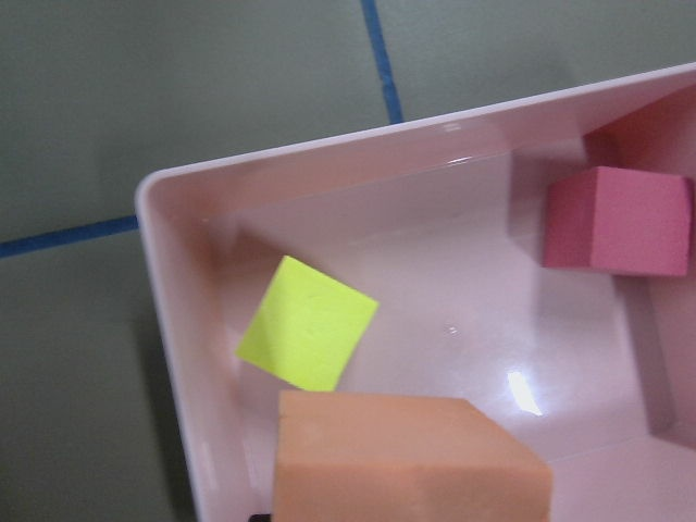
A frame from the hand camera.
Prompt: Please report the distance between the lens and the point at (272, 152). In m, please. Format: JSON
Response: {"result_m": 0.246}

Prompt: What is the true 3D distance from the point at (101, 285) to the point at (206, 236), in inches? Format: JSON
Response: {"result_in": 3.0}

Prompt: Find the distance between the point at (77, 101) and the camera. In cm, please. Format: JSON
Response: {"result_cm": 33.9}

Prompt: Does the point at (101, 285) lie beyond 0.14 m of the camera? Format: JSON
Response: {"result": true}

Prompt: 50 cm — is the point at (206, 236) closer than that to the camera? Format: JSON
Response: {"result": true}

